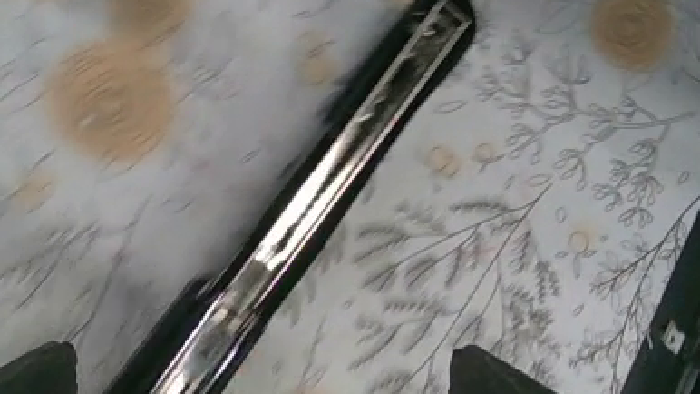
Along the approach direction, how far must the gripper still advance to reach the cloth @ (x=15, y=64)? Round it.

Roughly 0.14 m ahead of the tips.

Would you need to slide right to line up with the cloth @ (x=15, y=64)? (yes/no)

no

